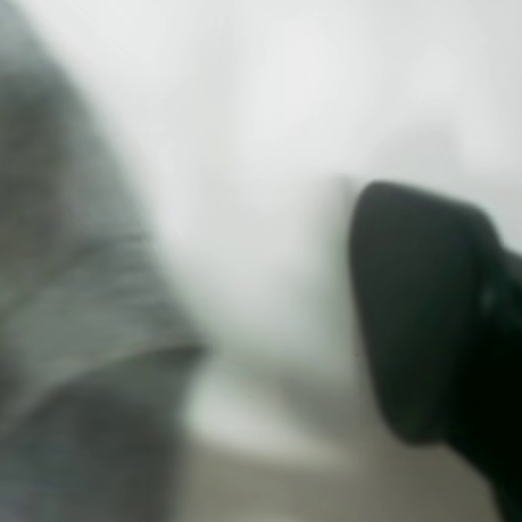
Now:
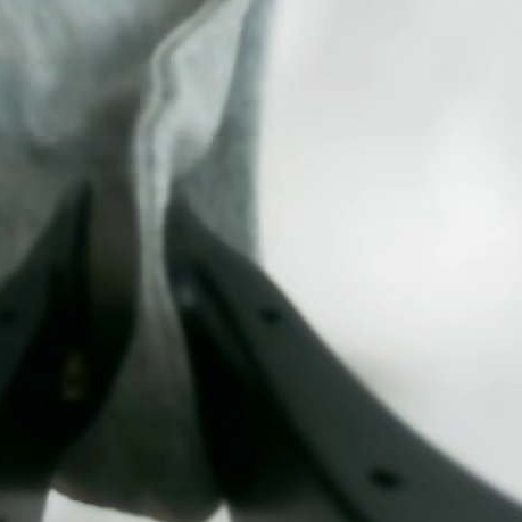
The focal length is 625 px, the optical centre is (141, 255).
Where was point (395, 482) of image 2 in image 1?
on the gripper
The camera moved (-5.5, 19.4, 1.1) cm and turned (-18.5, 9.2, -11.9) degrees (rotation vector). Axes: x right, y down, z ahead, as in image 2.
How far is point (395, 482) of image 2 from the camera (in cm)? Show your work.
Match in image 1: it moves with the camera, so can't triangulate
Depth by eye: about 5.9 cm
